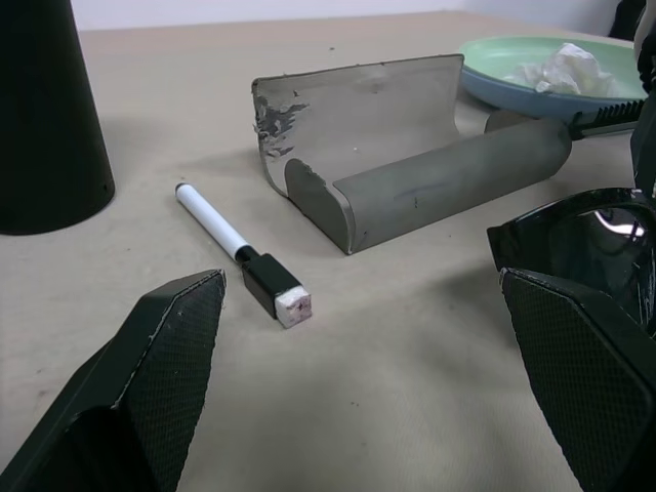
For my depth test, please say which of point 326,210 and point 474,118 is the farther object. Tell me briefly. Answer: Point 474,118, I'd say.
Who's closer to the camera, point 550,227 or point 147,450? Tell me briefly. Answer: Point 147,450.
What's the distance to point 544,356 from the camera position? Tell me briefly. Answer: 83 millimeters from the camera.
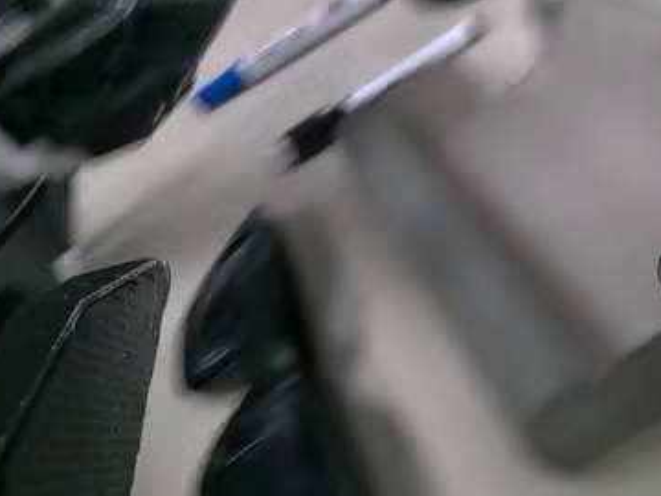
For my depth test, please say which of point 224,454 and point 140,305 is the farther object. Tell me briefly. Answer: Point 224,454, I'd say.
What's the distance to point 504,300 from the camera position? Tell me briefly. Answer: 175 millimeters from the camera.
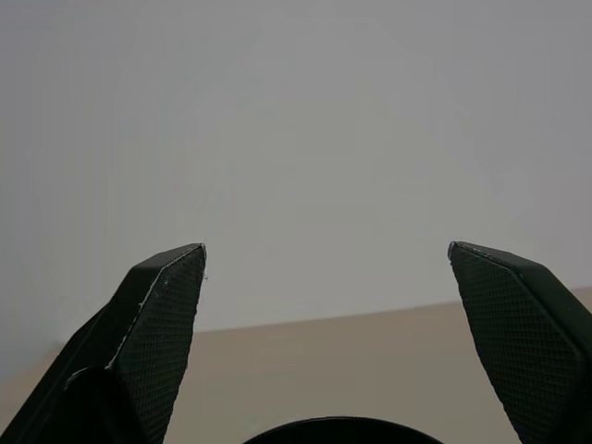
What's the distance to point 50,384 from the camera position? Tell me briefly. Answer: 57 millimeters from the camera.
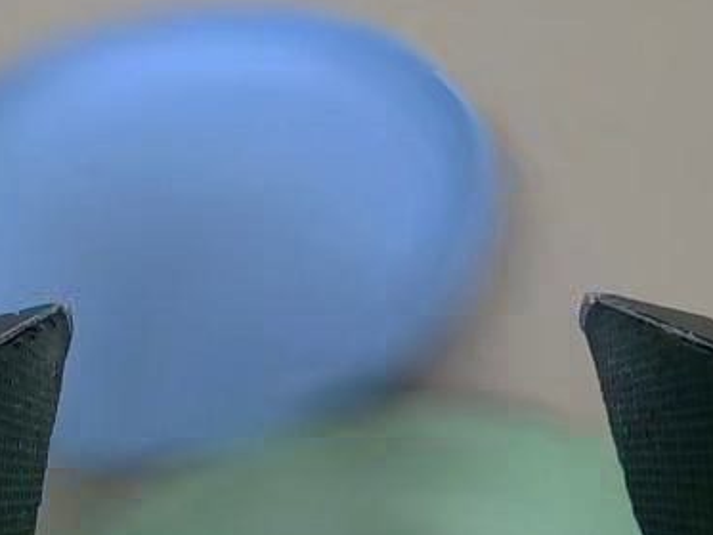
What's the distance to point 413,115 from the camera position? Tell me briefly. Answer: 265 millimeters from the camera.
